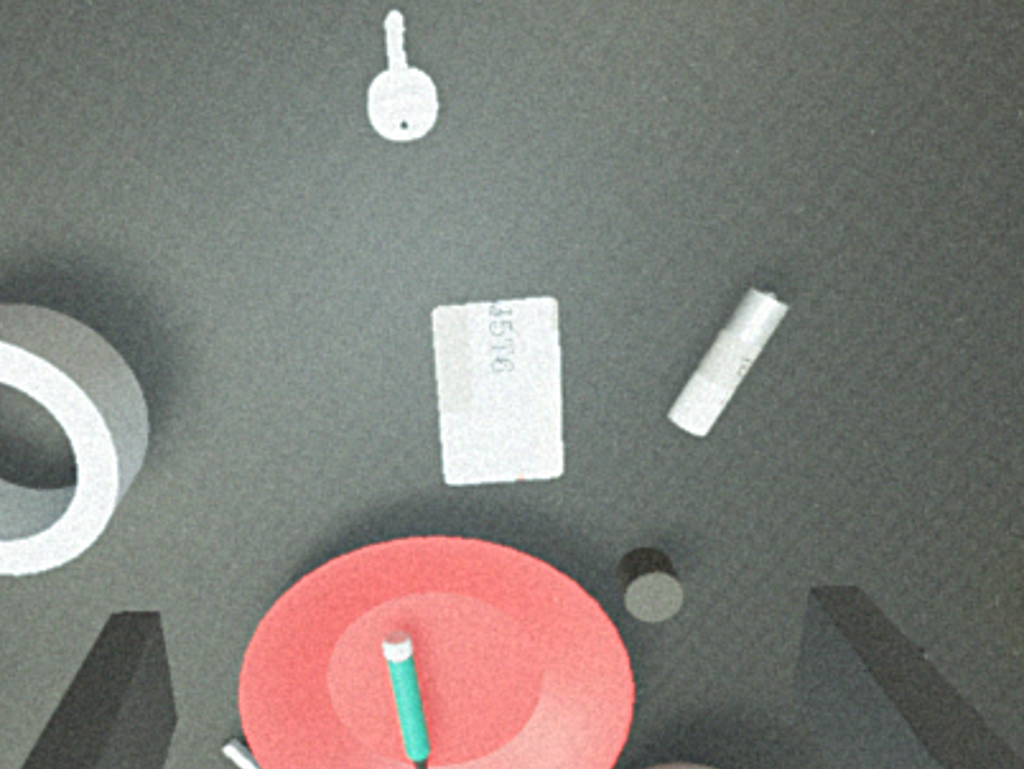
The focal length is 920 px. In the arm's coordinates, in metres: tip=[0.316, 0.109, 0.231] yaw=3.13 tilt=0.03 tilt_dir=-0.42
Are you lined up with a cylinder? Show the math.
Cylinder: pixel (650, 584)
Going straight down, the gripper lands at: (436, 222)
Gap right in the image ≈ 0.093 m
Gap up in the image ≈ -0.165 m
Image right, in the arm's axes = (cos(yaw), sin(yaw)) = (cos(3.13), sin(3.13)) = (-1.000, 0.012)
Image up, in the arm's axes = (-sin(yaw), cos(yaw)) = (-0.012, -1.000)
Move = gap right · image right + gap up · image up = 0.093 · (-1.000, 0.012) + (-0.165) · (-0.012, -1.000) = (-0.091, 0.166) m
Target = tip + move = (0.316, 0.109) + (-0.091, 0.166) = (0.225, 0.275) m
Distance to move = √((-0.091)² + 0.166²) = 0.189 m
Lined up (within 0.02 m)? 0.189 ≥ 0.02, so no
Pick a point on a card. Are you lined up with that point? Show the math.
Card: pixel (497, 390)
Going straight down, the gripper lands at: (436, 222)
Gap right in the image ≈ 0.025 m
Gap up in the image ≈ -0.076 m
Image right, in the arm's axes = (cos(yaw), sin(yaw)) = (cos(3.13), sin(3.13)) = (-1.000, 0.012)
Image up, in the arm's axes = (-sin(yaw), cos(yaw)) = (-0.012, -1.000)
Move = gap right · image right + gap up · image up = 0.025 · (-1.000, 0.012) + (-0.076) · (-0.012, -1.000) = (-0.024, 0.076) m
Target = tip + move = (0.316, 0.109) + (-0.024, 0.076) = (0.292, 0.185) m
Distance to move = √((-0.024)² + 0.076²) = 0.080 m
Lined up (within 0.02 m)? 0.080 ≥ 0.02, so no
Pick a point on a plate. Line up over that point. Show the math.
Plate: pixel (482, 691)
Going straight down, the gripper lands at: (436, 222)
Gap right in the image ≈ 0.017 m
Gap up in the image ≈ -0.241 m
Image right, in the arm's axes = (cos(yaw), sin(yaw)) = (cos(3.13), sin(3.13)) = (-1.000, 0.012)
Image up, in the arm's axes = (-sin(yaw), cos(yaw)) = (-0.012, -1.000)
Move = gap right · image right + gap up · image up = 0.017 · (-1.000, 0.012) + (-0.241) · (-0.012, -1.000) = (-0.014, 0.241) m
Target = tip + move = (0.316, 0.109) + (-0.014, 0.241) = (0.302, 0.350) m
Distance to move = √((-0.014)² + 0.241²) = 0.241 m
Already lined up (within 0.02 m)? 0.241 ≥ 0.02, so no
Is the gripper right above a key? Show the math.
Key: pixel (401, 92)
Going straight down, the gripper lands at: (436, 222)
Gap right in the image ≈ -0.014 m
Gap up in the image ≈ 0.053 m
Image right, in the arm's axes = (cos(yaw), sin(yaw)) = (cos(3.13), sin(3.13)) = (-1.000, 0.012)
Image up, in the arm's axes = (-sin(yaw), cos(yaw)) = (-0.012, -1.000)
Move = gap right · image right + gap up · image up = -0.014 · (-1.000, 0.012) + 0.053 · (-0.012, -1.000) = (0.013, -0.053) m
Target = tip + move = (0.316, 0.109) + (0.013, -0.053) = (0.329, 0.056) m
Distance to move = √(0.013² + (-0.053)²) = 0.055 m
Lined up (within 0.02 m)? 0.055 ≥ 0.02, so no
